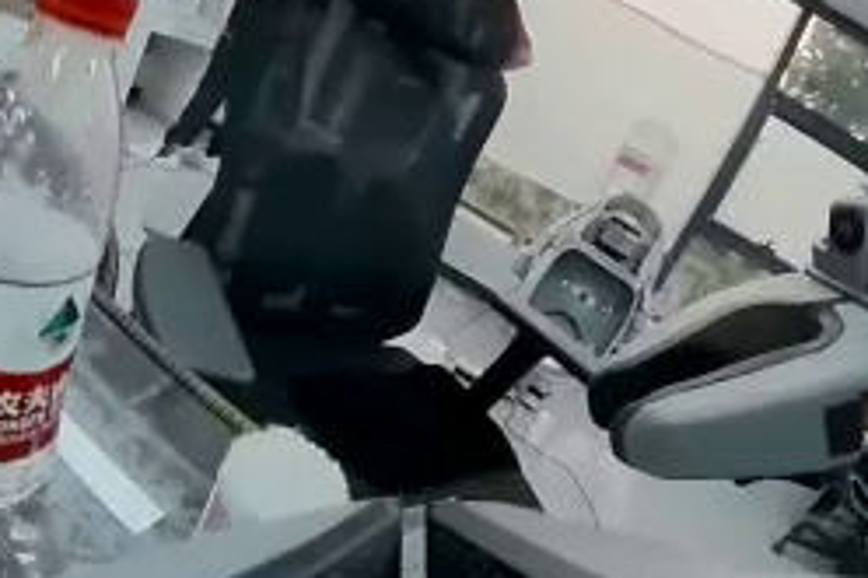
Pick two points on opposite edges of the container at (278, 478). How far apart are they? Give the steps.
Real size ≈ 5.1 cm
Edge pixels: (213, 485), (330, 461)
Apparent size = √((330 - 213)² + (485 - 461)²) = 119 px
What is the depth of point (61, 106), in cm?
14.7
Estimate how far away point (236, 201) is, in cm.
70.8
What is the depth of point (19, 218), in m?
0.147
